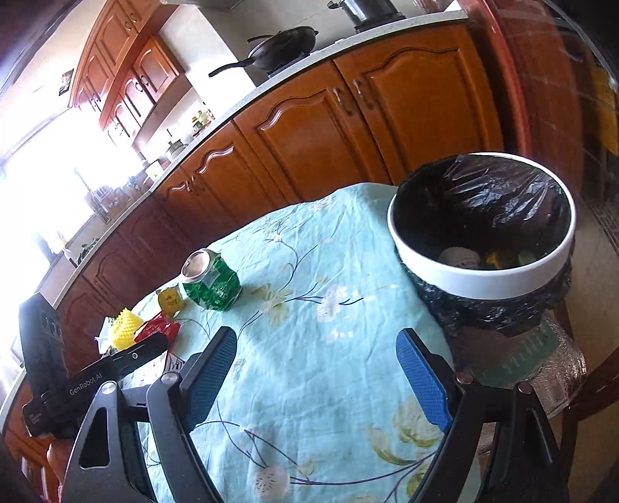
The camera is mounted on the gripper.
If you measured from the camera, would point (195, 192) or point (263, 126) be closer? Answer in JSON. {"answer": "point (263, 126)"}
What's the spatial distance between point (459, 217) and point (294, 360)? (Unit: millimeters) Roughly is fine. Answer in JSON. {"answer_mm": 258}
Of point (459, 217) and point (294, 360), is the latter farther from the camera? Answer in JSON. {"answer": false}
